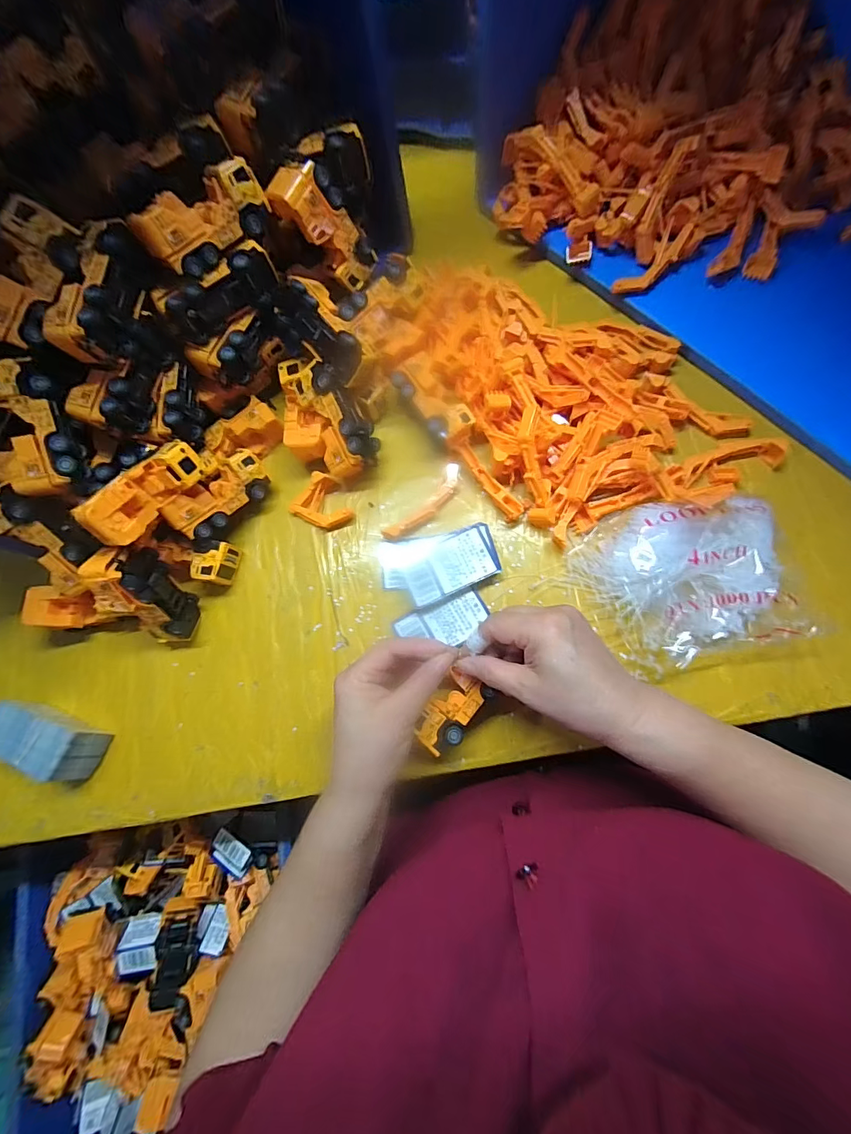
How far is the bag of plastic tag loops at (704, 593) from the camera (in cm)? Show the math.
Opposite edges: (570, 574), (774, 517)
Real size ~ 17.2 cm
Size in the image = sqrt((774 - 570)**2 + (574 - 517)**2) = 212 px
Focal length ~ 430 px
Distance = focal length * real size / size in the image = 430 * 17.2 / 212 = 34.9 cm
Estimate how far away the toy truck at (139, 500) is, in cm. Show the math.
Opposite edges: (92, 535), (198, 455)
Real size ~ 10.6 cm
Size in the image = sqrt((198 - 92)**2 + (535 - 455)**2) = 133 px
Distance = focal length * real size / size in the image = 430 * 10.6 / 133 = 34.3 cm
